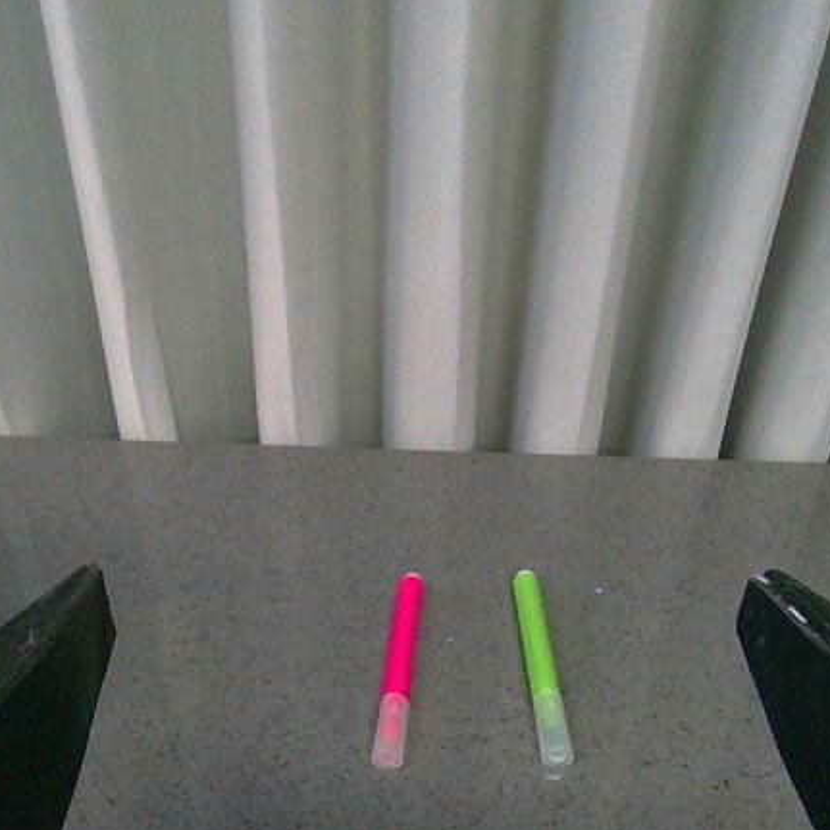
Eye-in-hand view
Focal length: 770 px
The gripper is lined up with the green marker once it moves ten centimetres right and twenty-six centimetres down.
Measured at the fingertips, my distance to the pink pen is thirty-five centimetres.
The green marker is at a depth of forty-three centimetres.
